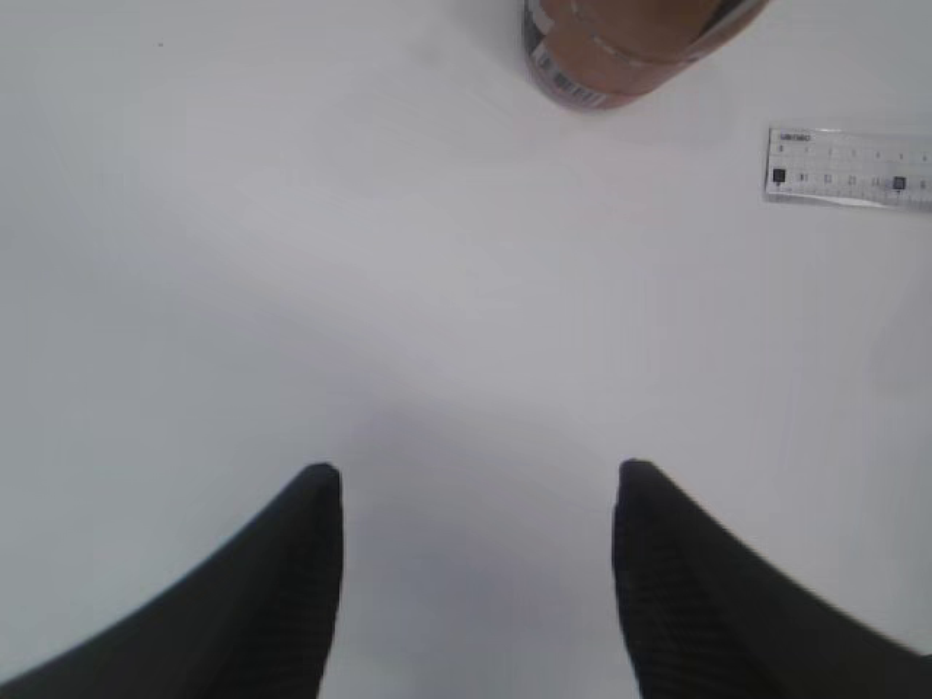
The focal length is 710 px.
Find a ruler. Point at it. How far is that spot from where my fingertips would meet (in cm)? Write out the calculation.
Where the fingertips would meet: pixel (479, 515), depth ≈ 12.0 cm
Ruler: pixel (817, 166), depth ≈ 28.0 cm
Forward = object depth − fingertip depth = 28.0 − 12.0 = 16.0 cm
Right of the fingertips ≈ 13.4 cm
Down from the fingertips ≈ -9.4 cm
Distance = √(forward² + right² + down²) = √(16.0² + 13.4² + (-9.4)²) = 22.9 cm
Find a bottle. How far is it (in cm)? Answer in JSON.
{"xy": [600, 54], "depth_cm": 20.8}
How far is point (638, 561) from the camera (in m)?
0.11
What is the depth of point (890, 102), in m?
0.28
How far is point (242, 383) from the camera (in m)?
0.25
